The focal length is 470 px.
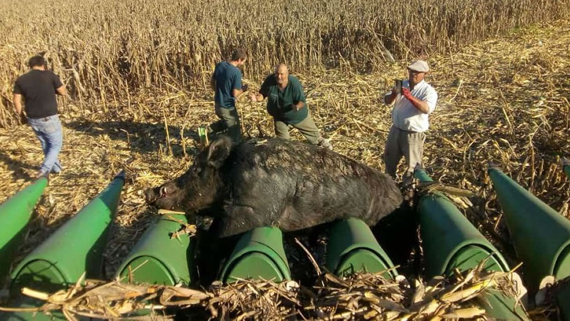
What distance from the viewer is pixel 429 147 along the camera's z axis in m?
8.48

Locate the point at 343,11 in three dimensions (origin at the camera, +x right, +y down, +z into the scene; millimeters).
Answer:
(1974, -4987, 15703)

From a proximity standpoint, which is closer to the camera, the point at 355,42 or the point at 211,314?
the point at 211,314

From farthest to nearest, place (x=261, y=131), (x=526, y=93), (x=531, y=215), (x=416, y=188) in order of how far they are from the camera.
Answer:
(x=526, y=93), (x=261, y=131), (x=416, y=188), (x=531, y=215)

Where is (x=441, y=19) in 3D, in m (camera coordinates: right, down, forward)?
(5.12, -4.59, 15.26)

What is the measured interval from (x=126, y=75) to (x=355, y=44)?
6.80m

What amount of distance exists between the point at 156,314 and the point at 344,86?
997cm

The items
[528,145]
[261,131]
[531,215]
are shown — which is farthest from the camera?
[261,131]

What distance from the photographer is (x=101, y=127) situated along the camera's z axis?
34.3 feet

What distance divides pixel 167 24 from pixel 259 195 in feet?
41.0

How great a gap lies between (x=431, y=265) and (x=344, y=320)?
3.39ft

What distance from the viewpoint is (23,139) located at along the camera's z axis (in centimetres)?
964

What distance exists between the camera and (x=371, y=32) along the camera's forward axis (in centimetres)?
1412

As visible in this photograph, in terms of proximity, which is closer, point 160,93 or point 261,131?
point 261,131

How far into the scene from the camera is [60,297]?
2.83 metres

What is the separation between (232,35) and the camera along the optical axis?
13.4 m

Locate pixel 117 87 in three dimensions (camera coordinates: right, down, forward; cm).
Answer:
(-427, -186, 1189)

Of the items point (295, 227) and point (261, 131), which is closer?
point (295, 227)

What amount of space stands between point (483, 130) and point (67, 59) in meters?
9.84

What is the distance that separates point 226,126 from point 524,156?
5.19 meters

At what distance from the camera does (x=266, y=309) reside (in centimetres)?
299

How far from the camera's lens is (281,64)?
7.88 meters

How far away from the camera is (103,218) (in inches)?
164
